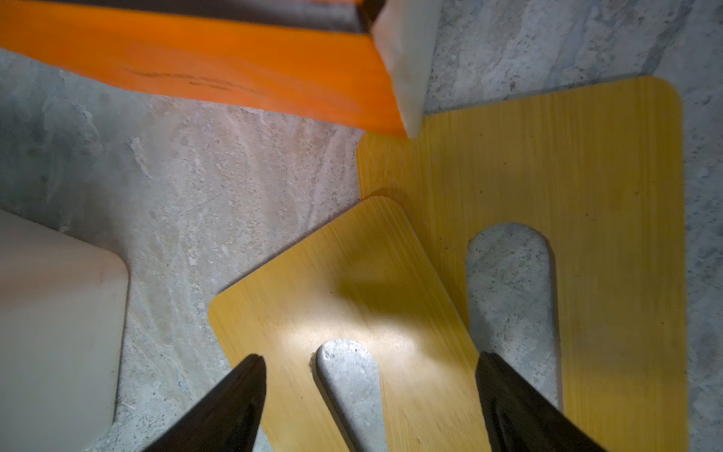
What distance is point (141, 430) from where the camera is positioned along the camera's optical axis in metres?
0.168

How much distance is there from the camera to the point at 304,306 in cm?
13.2

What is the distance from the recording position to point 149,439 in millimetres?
167

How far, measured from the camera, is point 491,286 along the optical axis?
0.390ft

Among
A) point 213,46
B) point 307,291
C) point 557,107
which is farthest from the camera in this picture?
point 307,291

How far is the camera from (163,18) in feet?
0.187

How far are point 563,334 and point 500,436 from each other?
0.181 feet

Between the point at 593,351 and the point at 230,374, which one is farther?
the point at 593,351

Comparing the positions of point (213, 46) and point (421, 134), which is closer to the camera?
point (213, 46)

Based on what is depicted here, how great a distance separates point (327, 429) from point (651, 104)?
0.661 ft

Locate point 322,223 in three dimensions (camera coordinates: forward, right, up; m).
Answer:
(0.129, -0.023, 0.000)

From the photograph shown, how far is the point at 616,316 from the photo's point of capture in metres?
0.109

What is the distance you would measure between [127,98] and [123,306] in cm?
11.4

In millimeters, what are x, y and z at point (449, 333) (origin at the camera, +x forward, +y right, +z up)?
(119, 39, -48)

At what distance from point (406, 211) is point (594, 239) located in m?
0.079

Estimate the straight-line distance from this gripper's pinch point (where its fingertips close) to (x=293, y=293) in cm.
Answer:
5.7

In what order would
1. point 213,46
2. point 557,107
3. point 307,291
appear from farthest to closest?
point 307,291 → point 557,107 → point 213,46

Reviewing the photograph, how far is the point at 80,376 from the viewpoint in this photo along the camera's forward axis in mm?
142

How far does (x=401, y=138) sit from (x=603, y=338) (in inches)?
4.76

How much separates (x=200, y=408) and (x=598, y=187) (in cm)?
15.8

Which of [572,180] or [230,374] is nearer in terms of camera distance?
[230,374]

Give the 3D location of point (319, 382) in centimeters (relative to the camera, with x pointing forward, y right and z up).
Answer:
(13.9, -2.6, -8.1)

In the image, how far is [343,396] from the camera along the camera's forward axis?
0.139 meters

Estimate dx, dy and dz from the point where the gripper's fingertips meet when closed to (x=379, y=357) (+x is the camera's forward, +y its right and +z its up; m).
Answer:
(0.033, 0.005, -0.013)

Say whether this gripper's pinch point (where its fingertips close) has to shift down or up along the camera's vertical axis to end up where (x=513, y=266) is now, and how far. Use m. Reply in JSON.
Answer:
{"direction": "up", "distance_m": 0.032}

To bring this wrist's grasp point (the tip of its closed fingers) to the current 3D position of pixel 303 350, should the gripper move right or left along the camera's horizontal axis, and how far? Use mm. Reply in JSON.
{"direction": "left", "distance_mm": 35}

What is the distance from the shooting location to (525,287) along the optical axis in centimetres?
11.7
